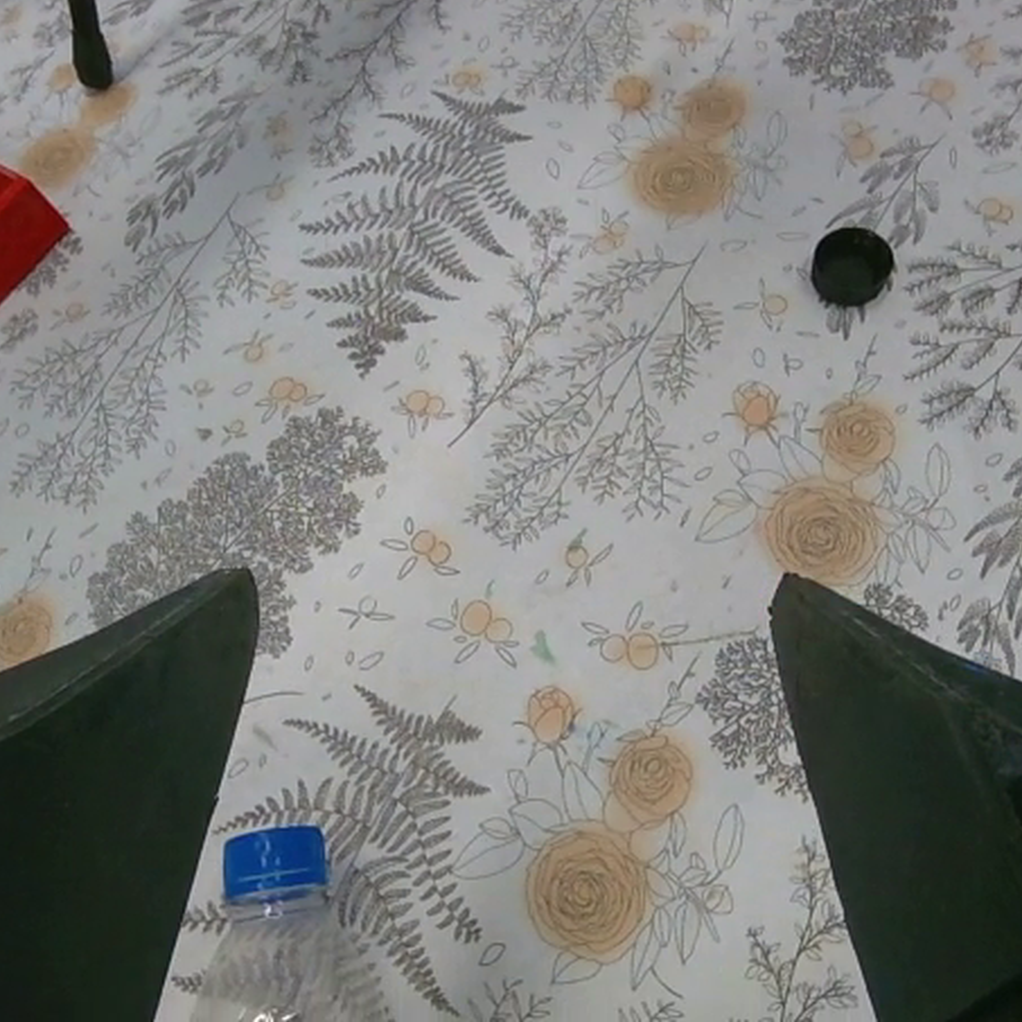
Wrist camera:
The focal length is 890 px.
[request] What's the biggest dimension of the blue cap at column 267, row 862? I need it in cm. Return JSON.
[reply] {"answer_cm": 2.9}
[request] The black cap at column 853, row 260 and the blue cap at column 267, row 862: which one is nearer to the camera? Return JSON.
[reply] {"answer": "blue cap"}
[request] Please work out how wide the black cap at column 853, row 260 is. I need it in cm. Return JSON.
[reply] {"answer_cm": 3.1}
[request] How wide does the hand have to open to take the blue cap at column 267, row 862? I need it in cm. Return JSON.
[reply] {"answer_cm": 1.8}
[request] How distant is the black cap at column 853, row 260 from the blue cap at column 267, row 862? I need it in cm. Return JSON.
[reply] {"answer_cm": 30.1}
